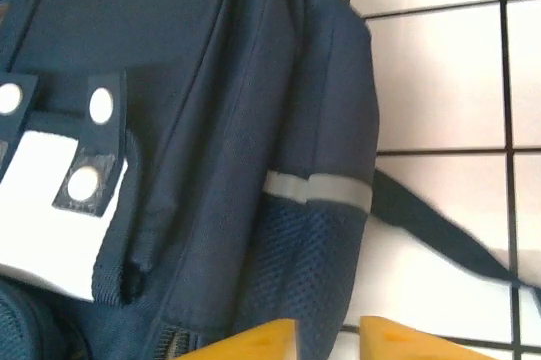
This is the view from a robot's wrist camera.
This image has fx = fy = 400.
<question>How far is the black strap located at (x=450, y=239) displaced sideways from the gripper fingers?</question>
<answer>Right by 65 millimeters.</answer>
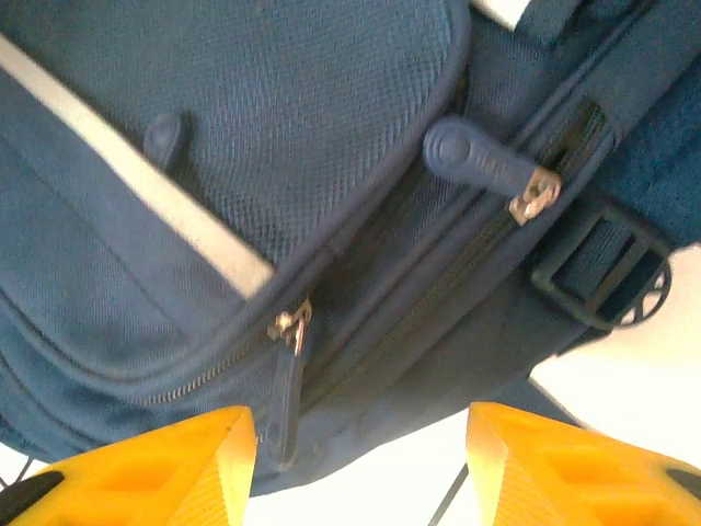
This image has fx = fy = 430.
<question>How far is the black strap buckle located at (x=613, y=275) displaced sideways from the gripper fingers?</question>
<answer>Right by 82 millimeters.</answer>
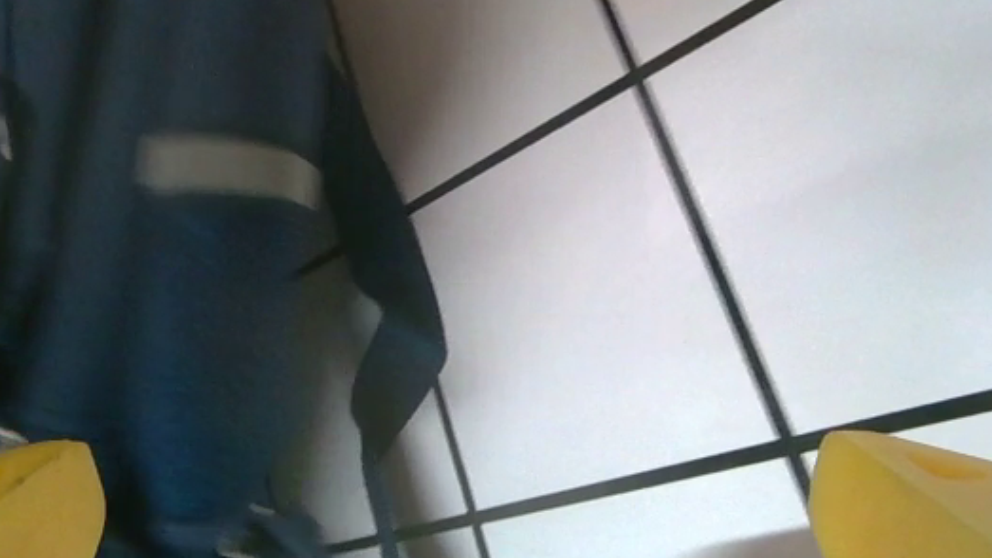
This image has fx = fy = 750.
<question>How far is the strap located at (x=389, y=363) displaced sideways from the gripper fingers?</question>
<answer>Left by 19 millimeters.</answer>
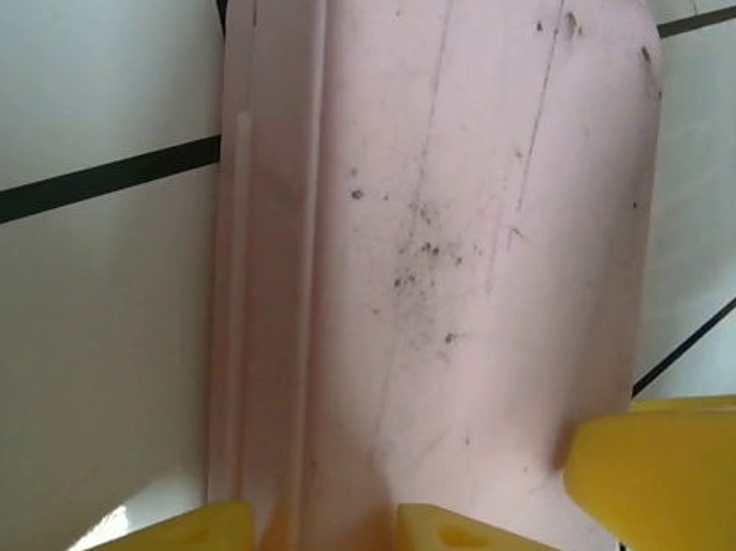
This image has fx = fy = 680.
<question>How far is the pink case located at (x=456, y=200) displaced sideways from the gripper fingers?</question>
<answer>Right by 18 millimeters.</answer>
